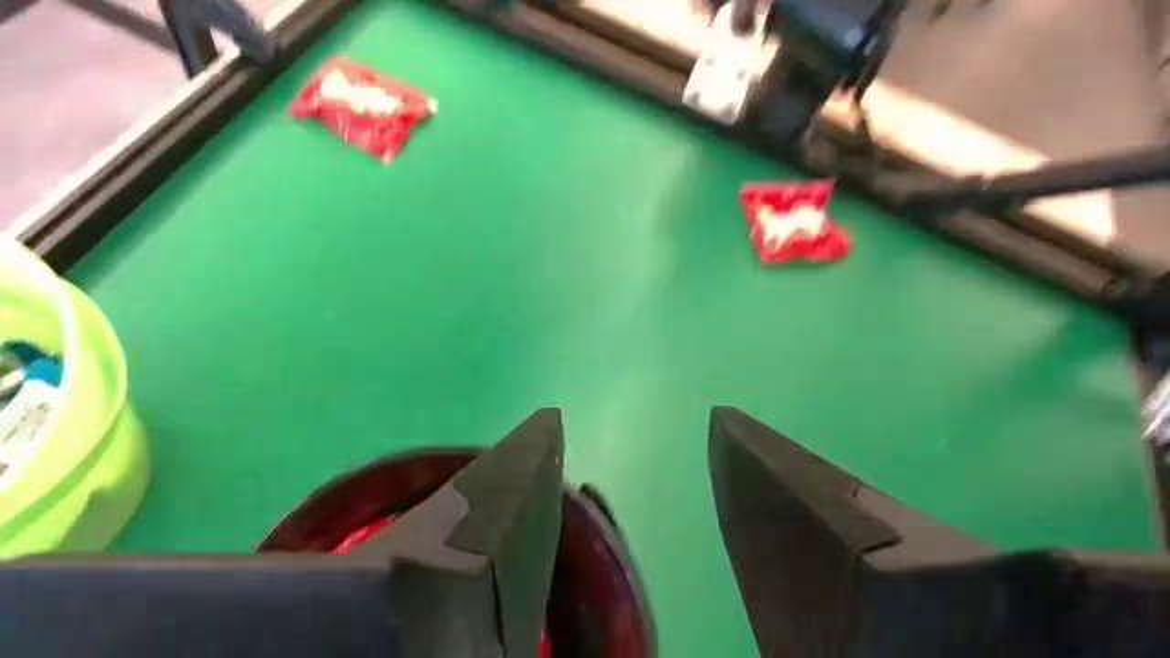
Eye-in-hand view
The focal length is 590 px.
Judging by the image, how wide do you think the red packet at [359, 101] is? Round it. 0.08 m
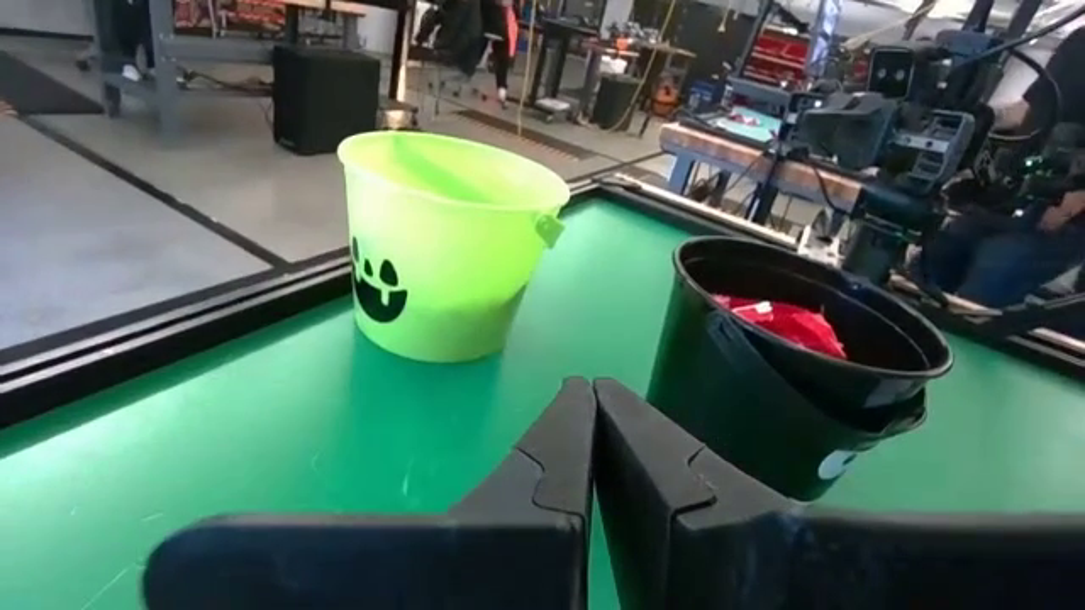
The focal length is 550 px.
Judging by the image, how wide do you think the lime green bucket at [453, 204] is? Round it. 0.11 m
